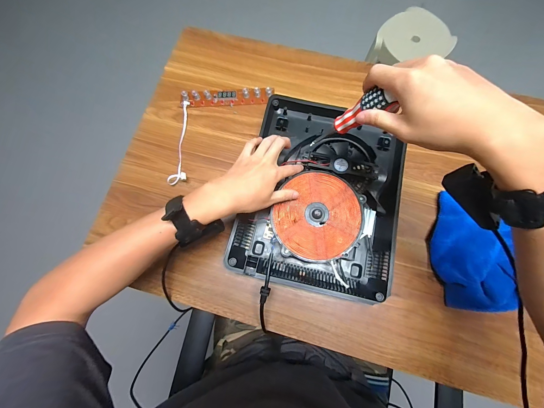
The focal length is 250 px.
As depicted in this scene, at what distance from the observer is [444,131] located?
0.218m

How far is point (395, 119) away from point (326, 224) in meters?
0.215

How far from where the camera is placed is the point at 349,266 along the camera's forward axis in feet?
1.438

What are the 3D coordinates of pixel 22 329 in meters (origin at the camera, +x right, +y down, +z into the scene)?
(-0.263, 0.132, 0.274)

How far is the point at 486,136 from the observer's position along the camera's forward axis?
0.201 metres

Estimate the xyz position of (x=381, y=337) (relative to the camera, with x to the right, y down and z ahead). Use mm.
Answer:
(189, 231, 429)

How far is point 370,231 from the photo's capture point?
17.16 inches

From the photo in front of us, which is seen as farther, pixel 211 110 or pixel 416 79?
pixel 211 110

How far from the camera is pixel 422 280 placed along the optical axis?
1.451 ft

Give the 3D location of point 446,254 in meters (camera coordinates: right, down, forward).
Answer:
(0.308, 0.089, 0.431)

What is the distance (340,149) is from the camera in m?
0.478

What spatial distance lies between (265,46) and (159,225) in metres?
0.489

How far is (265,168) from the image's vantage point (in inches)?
14.97

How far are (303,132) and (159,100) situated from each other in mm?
331

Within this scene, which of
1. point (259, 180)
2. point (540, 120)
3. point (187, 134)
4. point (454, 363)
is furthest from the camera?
point (187, 134)

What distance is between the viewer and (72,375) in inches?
10.27

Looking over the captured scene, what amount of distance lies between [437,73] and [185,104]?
1.581ft

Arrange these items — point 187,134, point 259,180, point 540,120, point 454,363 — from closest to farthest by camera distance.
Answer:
point 540,120 < point 259,180 < point 454,363 < point 187,134

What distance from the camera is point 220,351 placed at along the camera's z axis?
609 millimetres

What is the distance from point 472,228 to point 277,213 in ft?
1.078

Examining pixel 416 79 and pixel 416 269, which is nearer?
pixel 416 79

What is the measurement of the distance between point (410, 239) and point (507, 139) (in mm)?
294
